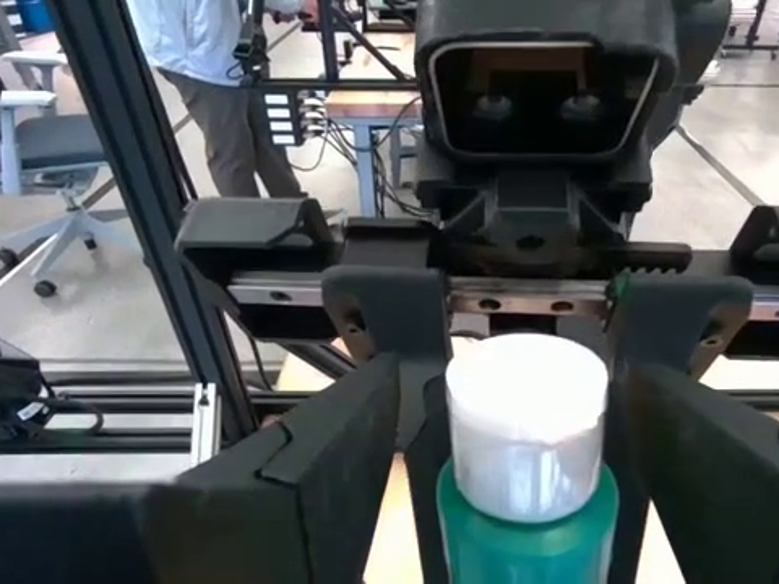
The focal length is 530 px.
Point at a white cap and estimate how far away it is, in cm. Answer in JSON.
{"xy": [526, 380], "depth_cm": 8.8}
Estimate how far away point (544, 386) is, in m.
0.09
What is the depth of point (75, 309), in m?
2.10
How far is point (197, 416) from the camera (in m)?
0.51
